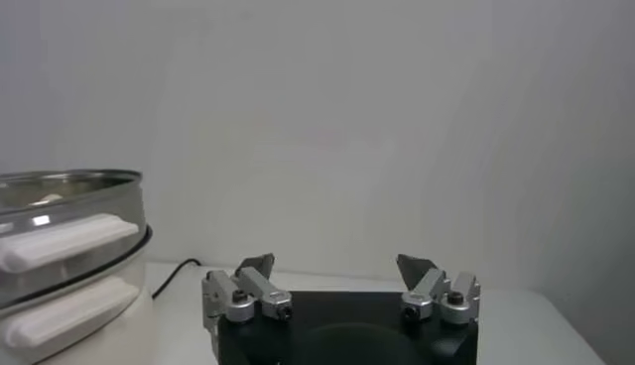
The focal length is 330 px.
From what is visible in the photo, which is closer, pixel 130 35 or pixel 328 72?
pixel 328 72

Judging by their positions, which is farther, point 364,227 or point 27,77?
point 27,77

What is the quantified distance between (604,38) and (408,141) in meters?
0.291

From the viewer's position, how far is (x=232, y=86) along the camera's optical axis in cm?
57.7

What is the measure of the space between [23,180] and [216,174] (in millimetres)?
273

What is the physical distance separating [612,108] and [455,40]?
0.238 m

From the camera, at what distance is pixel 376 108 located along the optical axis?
20.64 inches

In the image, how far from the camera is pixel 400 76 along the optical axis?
50.7 cm

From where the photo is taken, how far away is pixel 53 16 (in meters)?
0.647

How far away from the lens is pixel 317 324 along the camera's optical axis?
140mm

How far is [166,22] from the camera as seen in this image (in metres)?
0.588

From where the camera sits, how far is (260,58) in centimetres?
55.5

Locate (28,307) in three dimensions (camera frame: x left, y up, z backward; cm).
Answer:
(22.1, -9.3, -24.3)

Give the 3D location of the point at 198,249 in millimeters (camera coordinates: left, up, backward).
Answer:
(248, -133, -656)

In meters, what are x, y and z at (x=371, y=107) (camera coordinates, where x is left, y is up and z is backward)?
(-0.082, 0.123, -0.526)

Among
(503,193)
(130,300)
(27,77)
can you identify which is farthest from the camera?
(27,77)

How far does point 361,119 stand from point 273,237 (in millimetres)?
271

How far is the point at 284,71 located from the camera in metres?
0.549

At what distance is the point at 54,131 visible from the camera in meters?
0.696

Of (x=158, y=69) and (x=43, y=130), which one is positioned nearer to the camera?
(x=158, y=69)

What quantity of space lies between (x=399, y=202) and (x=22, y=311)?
0.472 m

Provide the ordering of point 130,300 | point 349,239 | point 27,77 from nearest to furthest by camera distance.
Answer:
1. point 130,300
2. point 349,239
3. point 27,77

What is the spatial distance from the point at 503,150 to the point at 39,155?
934 millimetres
